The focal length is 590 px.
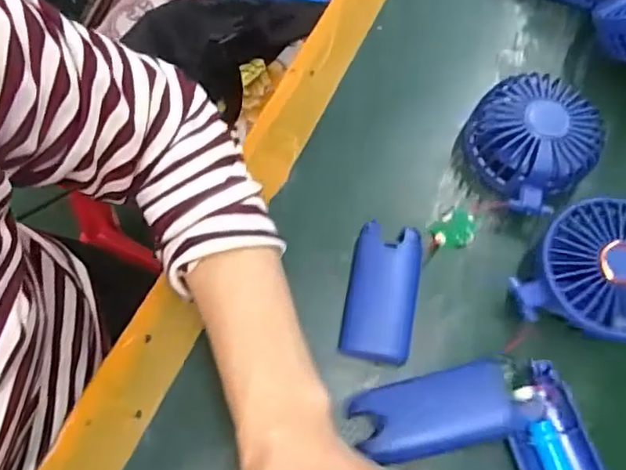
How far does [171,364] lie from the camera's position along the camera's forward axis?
38.9 cm

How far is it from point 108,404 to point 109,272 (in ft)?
0.607

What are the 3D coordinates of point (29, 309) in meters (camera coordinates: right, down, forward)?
(-0.146, 0.038, 0.299)

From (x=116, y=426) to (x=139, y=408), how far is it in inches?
0.68

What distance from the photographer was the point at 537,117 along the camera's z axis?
418 mm

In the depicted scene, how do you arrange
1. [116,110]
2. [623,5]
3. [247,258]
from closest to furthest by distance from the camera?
[116,110] → [247,258] → [623,5]

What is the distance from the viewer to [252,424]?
301 millimetres

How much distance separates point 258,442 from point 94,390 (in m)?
0.138

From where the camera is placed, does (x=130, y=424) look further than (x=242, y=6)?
No

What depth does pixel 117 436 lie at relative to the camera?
37.1 cm

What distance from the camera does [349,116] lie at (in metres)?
0.579

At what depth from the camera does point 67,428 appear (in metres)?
0.370

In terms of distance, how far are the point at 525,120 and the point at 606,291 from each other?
0.401 feet

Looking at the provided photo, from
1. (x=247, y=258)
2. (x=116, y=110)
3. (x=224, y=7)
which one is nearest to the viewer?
(x=116, y=110)

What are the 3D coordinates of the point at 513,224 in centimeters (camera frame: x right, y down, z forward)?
(14.2, -0.9, 44.0)

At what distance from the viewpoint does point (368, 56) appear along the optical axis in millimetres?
553

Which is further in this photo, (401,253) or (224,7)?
(224,7)

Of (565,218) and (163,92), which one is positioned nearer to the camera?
(163,92)

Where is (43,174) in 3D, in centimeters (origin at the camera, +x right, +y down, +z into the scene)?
(-14.2, -3.2, 30.0)

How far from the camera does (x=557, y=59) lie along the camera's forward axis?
1.629 feet

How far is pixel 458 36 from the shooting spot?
521 millimetres

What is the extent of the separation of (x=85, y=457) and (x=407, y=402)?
19.8 cm

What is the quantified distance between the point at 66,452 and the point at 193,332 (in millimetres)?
104
